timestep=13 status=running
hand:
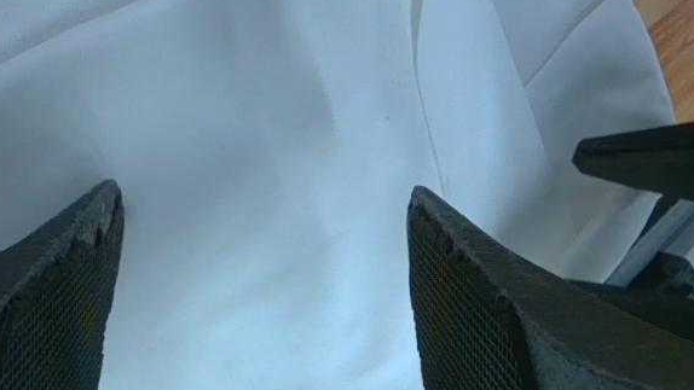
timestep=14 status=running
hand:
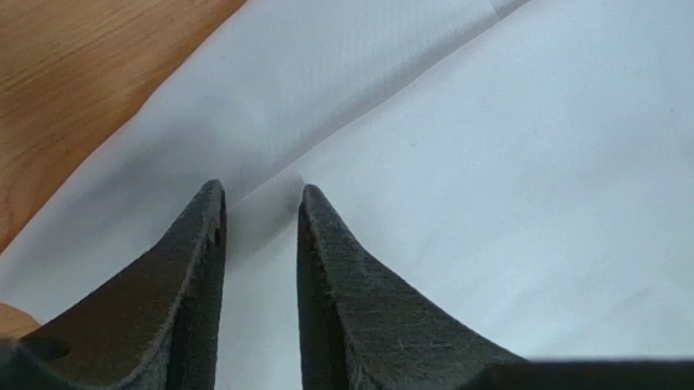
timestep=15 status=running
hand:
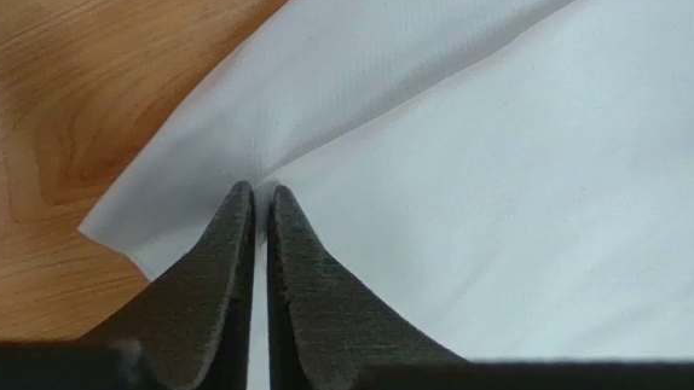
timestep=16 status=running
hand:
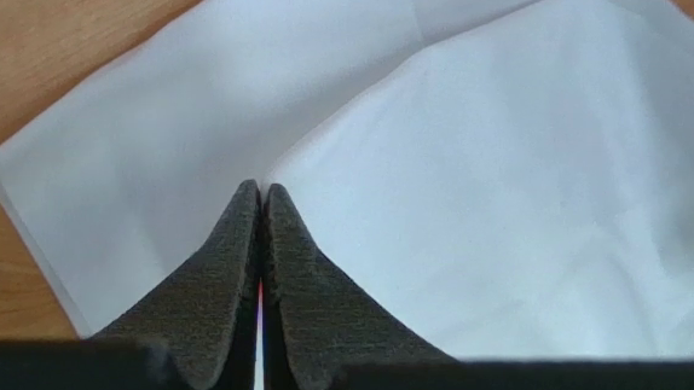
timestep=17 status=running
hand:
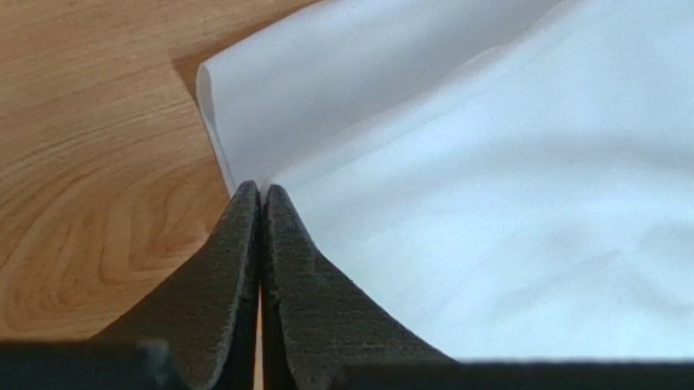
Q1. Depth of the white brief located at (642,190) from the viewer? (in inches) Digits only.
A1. 8.1

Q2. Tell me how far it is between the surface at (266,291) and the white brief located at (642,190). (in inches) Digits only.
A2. 5.4

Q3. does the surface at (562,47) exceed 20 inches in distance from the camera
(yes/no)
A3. no

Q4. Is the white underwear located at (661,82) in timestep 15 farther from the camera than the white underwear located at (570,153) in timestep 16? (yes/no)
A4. no

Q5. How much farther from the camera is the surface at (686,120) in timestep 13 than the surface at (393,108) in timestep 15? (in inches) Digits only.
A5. 5.6

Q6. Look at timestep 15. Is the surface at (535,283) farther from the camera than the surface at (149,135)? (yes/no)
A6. yes

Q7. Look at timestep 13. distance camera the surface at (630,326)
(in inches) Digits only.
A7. 3.6

